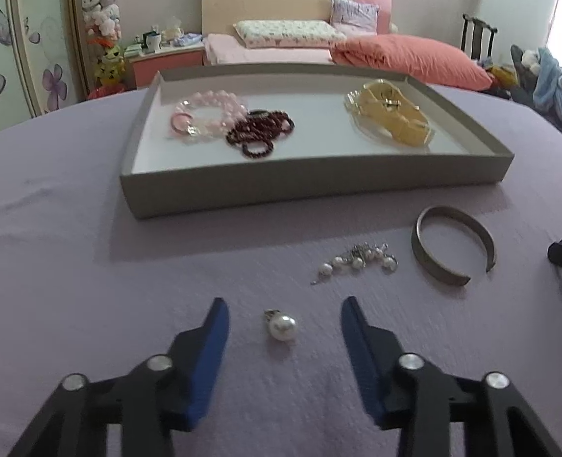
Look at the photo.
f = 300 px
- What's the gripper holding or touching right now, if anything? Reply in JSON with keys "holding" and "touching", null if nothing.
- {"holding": null, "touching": null}
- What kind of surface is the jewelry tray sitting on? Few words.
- A plain, light purple-grey tabletop
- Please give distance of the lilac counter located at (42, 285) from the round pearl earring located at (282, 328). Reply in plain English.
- Just about 5.8 in.
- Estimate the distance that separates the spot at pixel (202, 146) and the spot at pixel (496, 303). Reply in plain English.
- That's roughly 9.8 in.
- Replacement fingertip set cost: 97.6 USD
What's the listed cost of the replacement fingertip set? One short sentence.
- The replacement fingertip set costs 97.6 USD.
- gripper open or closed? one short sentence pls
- The gripper is open.
